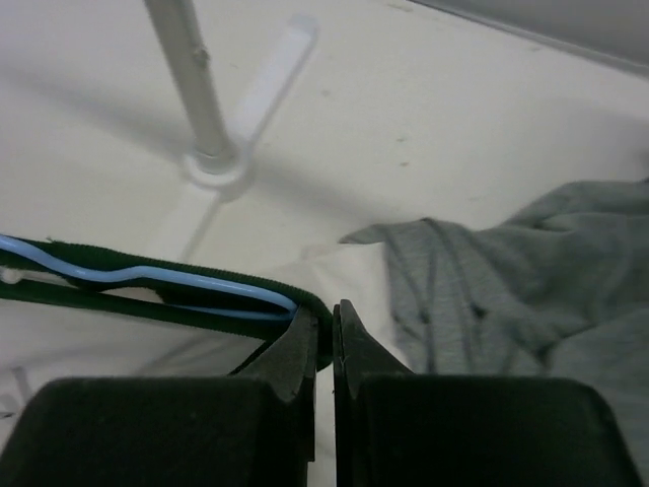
camera depth of point <313, 365> = 8.7 centimeters.
point <394, 107> z-depth = 39.2 centimeters.
depth reading for point <552, 39> = 45.3 centimeters.
point <186, 226> camera range = 31.7 centimeters.
point <457, 61> distance to camera = 41.7 centimeters.
which nearer point <523, 261> or point <623, 150> = Point <523, 261>.
